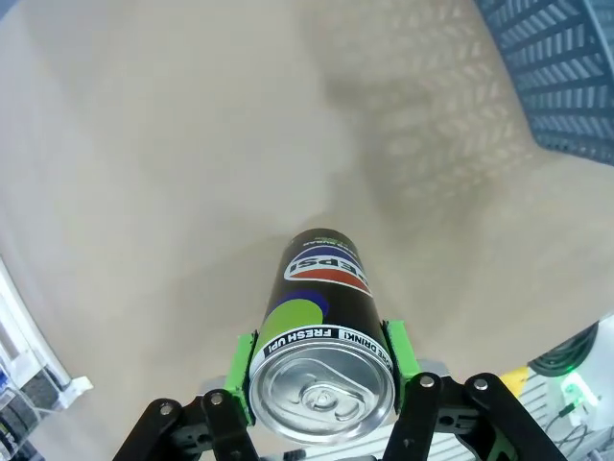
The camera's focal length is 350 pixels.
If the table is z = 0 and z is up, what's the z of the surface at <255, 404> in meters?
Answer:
0.163 m
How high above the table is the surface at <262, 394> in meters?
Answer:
0.162 m
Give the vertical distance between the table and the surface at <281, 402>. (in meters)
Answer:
0.162 m
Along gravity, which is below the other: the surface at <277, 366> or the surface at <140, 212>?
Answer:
the surface at <140, 212>
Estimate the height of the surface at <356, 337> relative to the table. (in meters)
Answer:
0.155 m
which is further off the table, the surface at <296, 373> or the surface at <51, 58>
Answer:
the surface at <296, 373>
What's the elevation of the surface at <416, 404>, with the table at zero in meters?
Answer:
0.177 m
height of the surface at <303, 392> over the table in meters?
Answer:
0.162 m
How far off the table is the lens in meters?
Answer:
0.256 m
